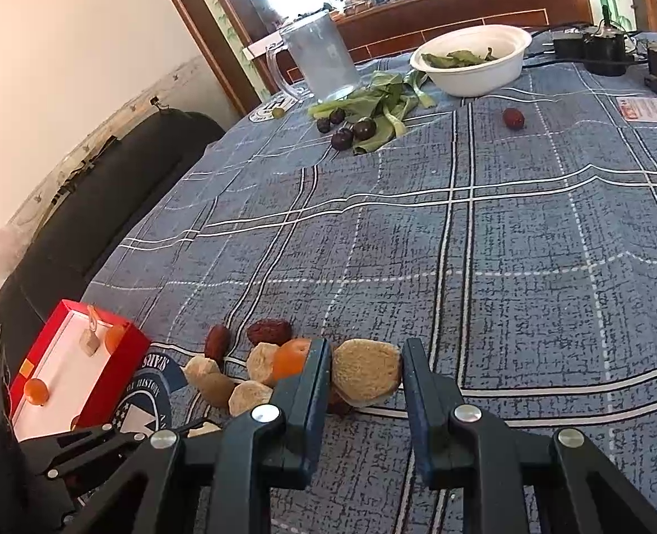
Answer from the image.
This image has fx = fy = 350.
the larger beige chunk located at (366, 370) depth estimate (centimeters): 11.0
the dark sofa located at (107, 192) depth estimate (centimeters): 103.6
the spot at pixel (466, 459) depth estimate (centimeters): 6.5
the spot at pixel (627, 336) depth estimate (centimeters): 11.4
the spot at pixel (471, 225) depth estimate (centimeters): 21.2
the spot at pixel (92, 368) depth estimate (centimeters): 30.1
point-to-point distance the dark sofa located at (107, 192)–the larger beige chunk located at (366, 370) (centimeters): 126.7
